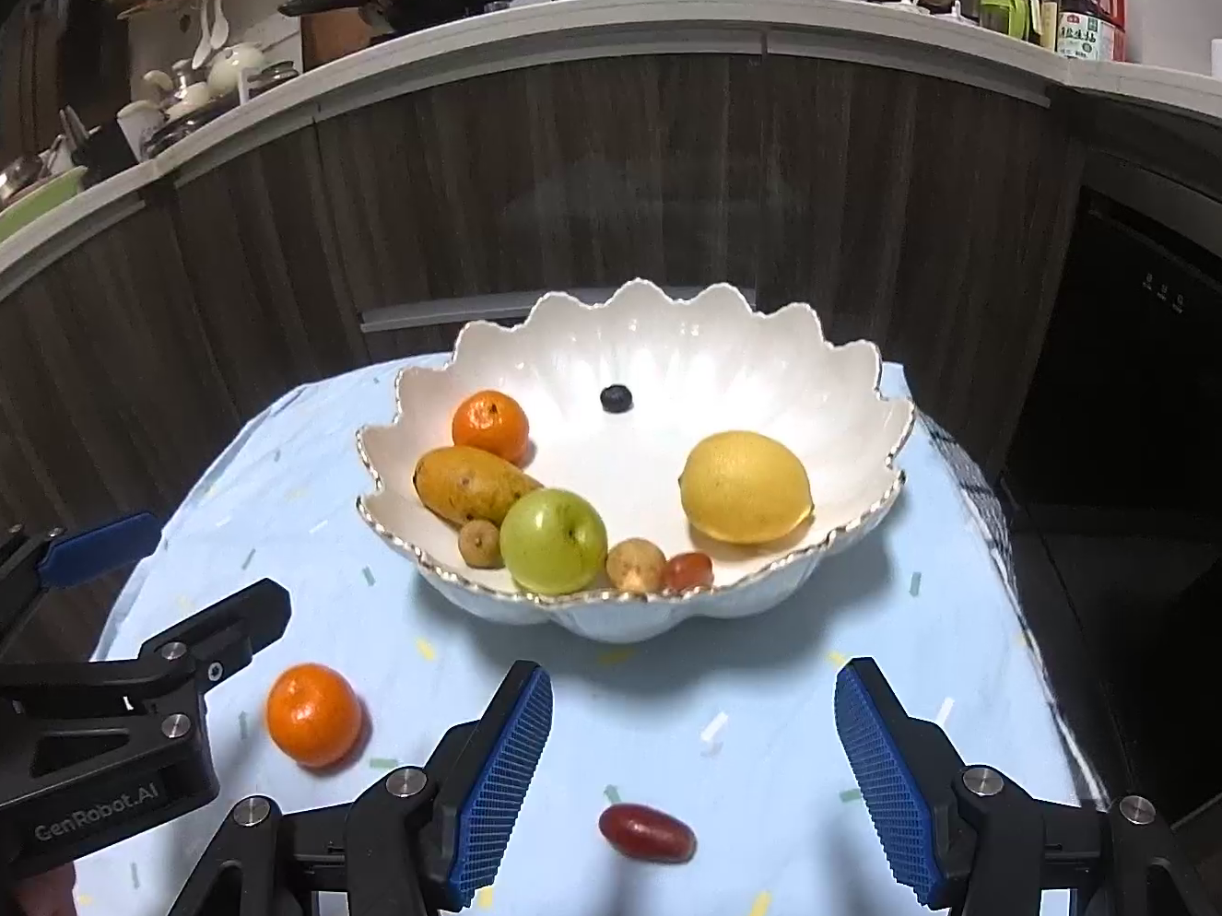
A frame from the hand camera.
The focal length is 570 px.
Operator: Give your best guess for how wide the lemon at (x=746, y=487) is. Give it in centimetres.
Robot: Close to 6.1 cm.
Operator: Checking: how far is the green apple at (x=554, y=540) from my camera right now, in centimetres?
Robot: Estimated at 23.2 cm.
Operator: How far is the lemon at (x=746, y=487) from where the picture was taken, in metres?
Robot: About 0.247 m.
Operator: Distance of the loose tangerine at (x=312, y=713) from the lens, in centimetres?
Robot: That's 18.2 cm.
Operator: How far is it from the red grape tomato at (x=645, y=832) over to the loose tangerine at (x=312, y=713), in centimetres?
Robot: It comes to 14.0 cm.
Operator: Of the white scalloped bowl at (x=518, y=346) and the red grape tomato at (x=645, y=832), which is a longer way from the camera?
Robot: The white scalloped bowl is the more distant one.
